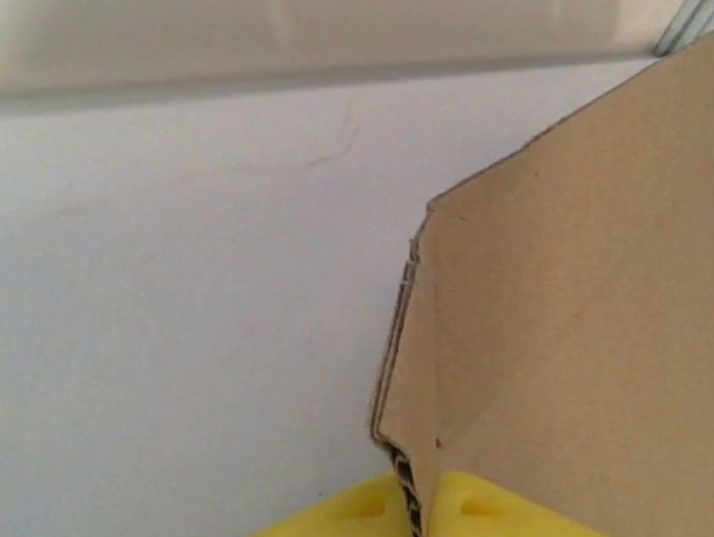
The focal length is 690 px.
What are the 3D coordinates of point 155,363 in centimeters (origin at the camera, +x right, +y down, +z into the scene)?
(-7.9, 3.8, 27.9)

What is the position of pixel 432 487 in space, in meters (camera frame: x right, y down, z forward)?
(0.009, 0.027, 0.085)

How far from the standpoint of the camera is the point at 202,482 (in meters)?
0.252

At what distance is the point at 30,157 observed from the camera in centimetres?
33.5

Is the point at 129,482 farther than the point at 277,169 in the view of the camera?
No

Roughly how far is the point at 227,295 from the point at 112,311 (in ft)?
0.160

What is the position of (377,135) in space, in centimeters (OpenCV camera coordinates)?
(1.3, -8.5, 43.7)

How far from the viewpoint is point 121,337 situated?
0.283 meters

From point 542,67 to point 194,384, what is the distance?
468mm

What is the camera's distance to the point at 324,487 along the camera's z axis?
26.3cm

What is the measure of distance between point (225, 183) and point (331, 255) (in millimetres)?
69

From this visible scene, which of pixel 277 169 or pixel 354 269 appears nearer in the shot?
pixel 354 269

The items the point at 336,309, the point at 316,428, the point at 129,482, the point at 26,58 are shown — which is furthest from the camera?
the point at 26,58

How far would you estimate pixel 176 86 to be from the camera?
421 mm

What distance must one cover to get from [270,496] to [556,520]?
0.196 m

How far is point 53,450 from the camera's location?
0.802ft

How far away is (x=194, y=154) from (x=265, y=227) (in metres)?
0.062

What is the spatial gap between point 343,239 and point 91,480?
6.69 inches

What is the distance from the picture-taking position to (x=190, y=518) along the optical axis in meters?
0.241

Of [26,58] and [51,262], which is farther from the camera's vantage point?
[26,58]

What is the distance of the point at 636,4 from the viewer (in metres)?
0.664

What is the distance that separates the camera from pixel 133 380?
27.1 centimetres

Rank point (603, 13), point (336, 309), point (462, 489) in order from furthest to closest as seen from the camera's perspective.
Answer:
point (603, 13) > point (336, 309) > point (462, 489)
